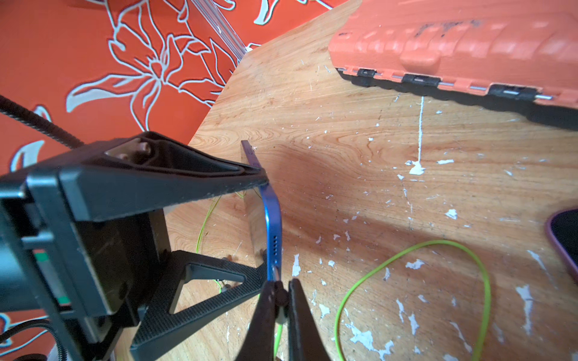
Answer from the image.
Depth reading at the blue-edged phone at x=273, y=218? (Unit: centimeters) Approximately 10 cm.
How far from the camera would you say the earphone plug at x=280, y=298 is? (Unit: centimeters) Approximately 9 cm.
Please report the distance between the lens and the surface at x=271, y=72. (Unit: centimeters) Approximately 47 cm.
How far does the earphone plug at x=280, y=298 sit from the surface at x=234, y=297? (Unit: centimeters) Approximately 6 cm.
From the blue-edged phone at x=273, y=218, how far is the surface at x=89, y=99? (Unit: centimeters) Approximately 59 cm.
